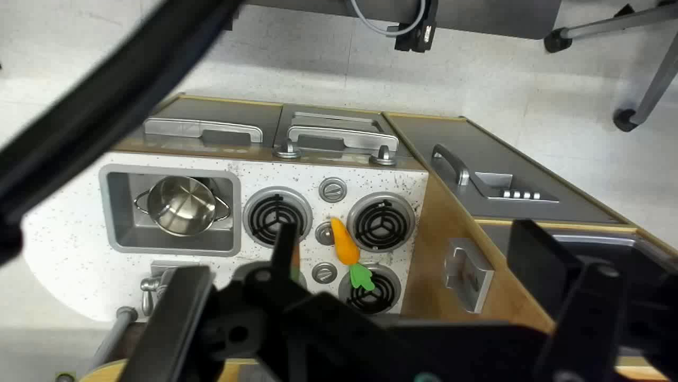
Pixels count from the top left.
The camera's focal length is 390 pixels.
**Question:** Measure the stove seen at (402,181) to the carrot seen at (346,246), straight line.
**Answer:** 16.6 cm

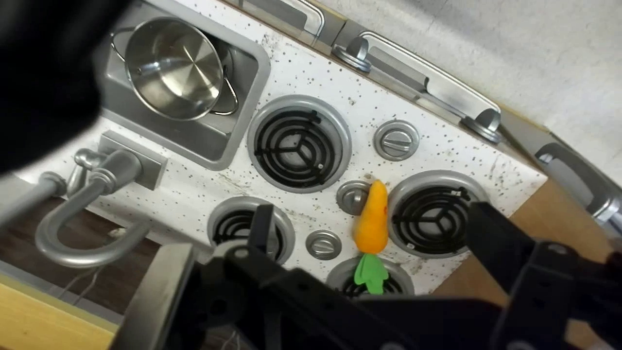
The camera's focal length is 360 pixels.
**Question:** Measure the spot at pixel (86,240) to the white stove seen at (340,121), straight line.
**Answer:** 43.3 cm

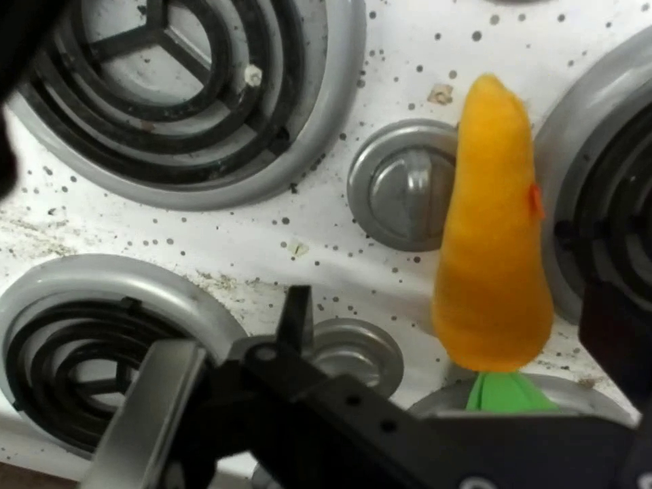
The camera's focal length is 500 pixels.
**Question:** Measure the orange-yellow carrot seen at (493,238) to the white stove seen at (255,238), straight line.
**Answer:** 10.1 cm

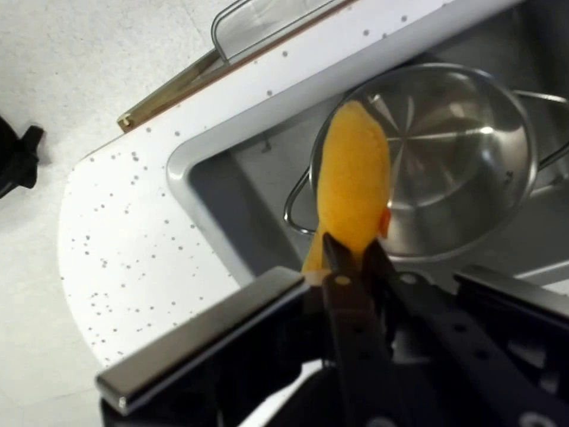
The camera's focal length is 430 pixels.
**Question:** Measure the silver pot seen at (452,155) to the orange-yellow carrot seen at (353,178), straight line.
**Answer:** 13.8 cm

